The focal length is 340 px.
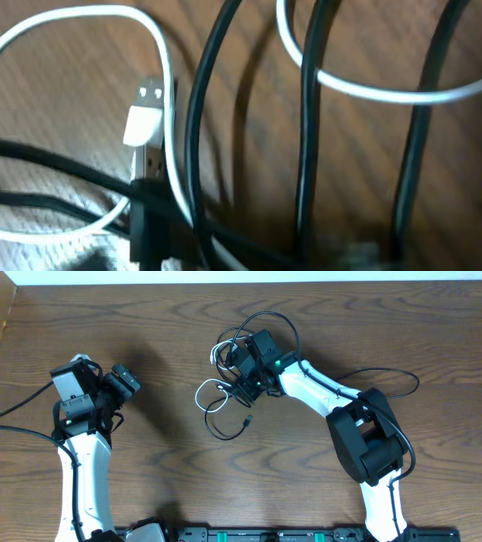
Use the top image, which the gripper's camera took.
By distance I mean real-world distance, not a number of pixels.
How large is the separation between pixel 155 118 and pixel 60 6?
0.066m

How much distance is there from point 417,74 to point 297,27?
4.3cm

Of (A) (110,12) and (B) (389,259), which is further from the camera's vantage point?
(A) (110,12)

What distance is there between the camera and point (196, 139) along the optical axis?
118 millimetres

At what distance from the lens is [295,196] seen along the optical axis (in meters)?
0.117

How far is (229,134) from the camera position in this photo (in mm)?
122

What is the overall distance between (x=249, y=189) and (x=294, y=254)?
27 millimetres

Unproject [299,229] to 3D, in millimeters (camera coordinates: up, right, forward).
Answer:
(-32, 20, 115)

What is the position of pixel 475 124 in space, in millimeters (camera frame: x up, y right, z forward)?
(3, 76, 115)

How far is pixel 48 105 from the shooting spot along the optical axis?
0.429 feet

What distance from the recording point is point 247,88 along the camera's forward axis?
12.4 centimetres

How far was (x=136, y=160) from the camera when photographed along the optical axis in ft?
0.395

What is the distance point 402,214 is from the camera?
0.113 metres

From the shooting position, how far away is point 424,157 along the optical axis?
0.115 m

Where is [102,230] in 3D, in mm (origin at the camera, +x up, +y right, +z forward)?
(-36, -53, 121)

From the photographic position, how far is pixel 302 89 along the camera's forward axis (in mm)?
121

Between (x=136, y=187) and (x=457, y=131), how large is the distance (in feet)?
0.353

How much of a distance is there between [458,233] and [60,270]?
0.462 feet
